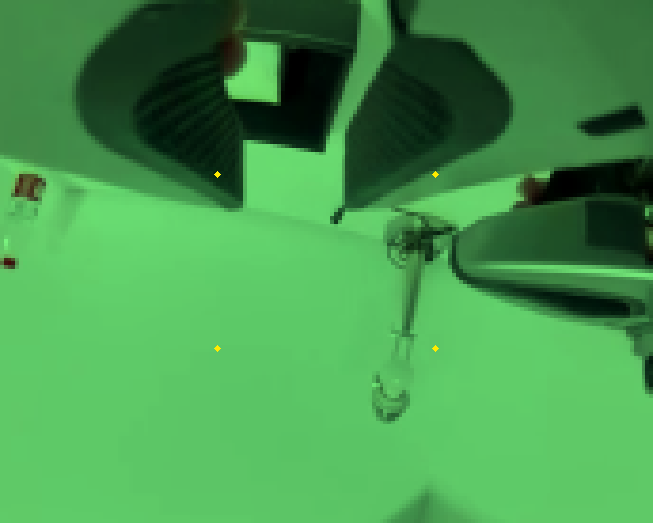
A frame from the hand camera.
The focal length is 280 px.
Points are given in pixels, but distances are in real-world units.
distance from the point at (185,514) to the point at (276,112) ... 80.5 cm
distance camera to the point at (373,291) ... 72.5 cm
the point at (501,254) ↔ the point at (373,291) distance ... 62.8 cm
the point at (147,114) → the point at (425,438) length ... 88.7 cm
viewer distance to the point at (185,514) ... 43.3 cm
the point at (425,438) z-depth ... 68.4 cm
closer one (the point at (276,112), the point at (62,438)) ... the point at (276,112)
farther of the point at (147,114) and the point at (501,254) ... the point at (501,254)
